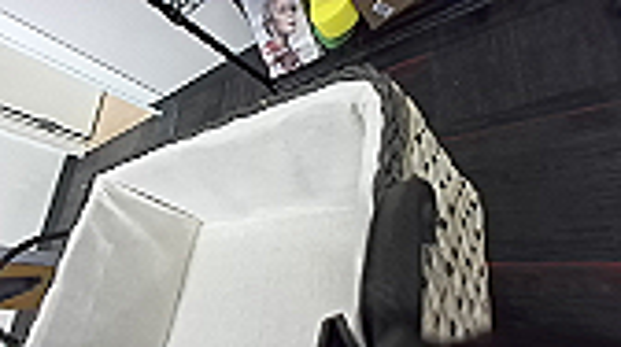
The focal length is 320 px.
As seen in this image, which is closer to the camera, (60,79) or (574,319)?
(574,319)

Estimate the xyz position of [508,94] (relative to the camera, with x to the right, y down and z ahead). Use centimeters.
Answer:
(51.7, -20.7, 80.3)

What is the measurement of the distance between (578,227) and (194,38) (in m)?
1.513

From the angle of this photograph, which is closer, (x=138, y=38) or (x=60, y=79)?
(x=138, y=38)

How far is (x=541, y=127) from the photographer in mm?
734

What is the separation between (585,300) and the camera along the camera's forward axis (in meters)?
0.603

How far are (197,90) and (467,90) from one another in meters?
1.423

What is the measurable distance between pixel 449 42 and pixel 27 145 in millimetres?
3051

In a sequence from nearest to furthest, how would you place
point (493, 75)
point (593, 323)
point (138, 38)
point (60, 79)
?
point (593, 323) → point (493, 75) → point (138, 38) → point (60, 79)

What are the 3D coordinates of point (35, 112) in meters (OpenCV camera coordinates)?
(-2.116, -0.509, 2.544)

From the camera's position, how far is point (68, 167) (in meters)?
2.765

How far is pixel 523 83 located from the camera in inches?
31.05

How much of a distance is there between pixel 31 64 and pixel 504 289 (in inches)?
131.97

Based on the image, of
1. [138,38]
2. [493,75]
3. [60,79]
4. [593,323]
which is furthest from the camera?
[60,79]

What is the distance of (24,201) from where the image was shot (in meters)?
2.504

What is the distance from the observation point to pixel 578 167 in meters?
0.670

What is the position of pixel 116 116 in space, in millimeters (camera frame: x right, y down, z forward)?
(-1530, -499, 2658)

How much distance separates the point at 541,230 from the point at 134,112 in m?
2.527

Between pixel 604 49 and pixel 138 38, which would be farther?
pixel 138 38

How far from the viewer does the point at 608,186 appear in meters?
0.632

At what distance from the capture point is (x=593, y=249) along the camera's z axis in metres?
0.618

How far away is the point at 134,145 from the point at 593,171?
2336mm

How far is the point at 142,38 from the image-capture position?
146.8 cm
